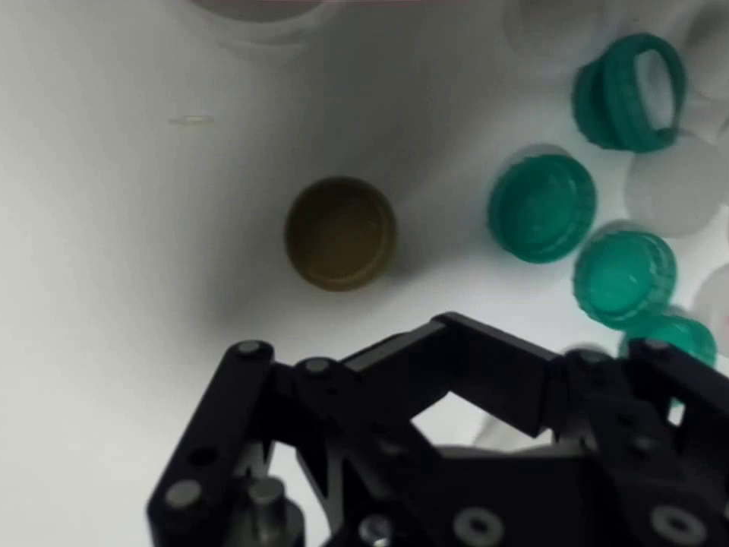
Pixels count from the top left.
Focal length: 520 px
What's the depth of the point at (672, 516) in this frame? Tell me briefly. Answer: 7 centimeters, roughly.
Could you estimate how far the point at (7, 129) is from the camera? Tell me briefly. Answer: That's 16 centimeters.
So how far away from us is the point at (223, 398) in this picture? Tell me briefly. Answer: The point at (223, 398) sits about 11 centimeters away.
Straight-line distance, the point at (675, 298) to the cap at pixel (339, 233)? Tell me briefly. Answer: Best guess: 15 centimeters.
